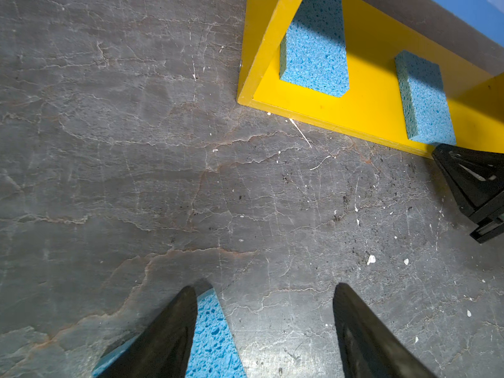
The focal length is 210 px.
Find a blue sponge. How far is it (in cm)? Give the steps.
Location: (429, 126)
Edges: (415, 55), (432, 144)
Size in pixels = sqrt((432 - 415)^2 + (144 - 55)^2) = 91 px
Actual size: about 12.2 cm
Distance = focal length * actual size / size in pixels = 210 * 12.2 / 91 = 28.2 cm
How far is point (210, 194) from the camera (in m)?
0.18
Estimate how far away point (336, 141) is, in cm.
24.1
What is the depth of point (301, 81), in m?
0.22
